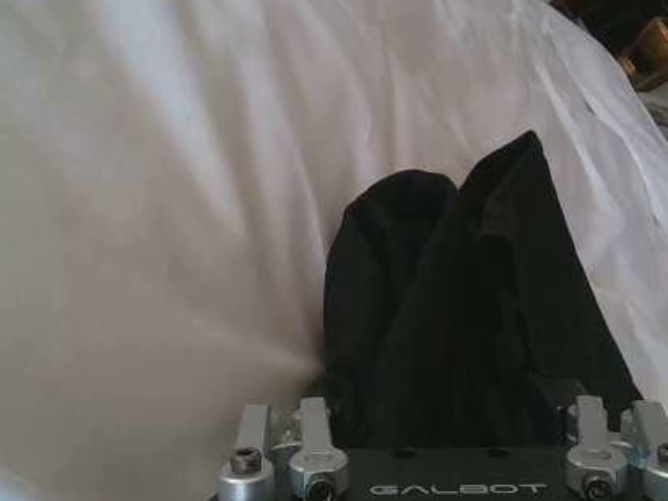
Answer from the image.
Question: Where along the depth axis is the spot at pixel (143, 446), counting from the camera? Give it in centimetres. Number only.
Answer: 15.3

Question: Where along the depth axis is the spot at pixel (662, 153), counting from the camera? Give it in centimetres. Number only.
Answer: 102.2

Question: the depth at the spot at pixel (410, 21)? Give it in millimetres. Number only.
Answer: 455

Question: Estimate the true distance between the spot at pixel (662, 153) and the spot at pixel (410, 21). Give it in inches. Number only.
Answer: 29.7

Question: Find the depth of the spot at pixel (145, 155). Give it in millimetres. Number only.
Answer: 193

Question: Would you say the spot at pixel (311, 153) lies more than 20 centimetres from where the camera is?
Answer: Yes

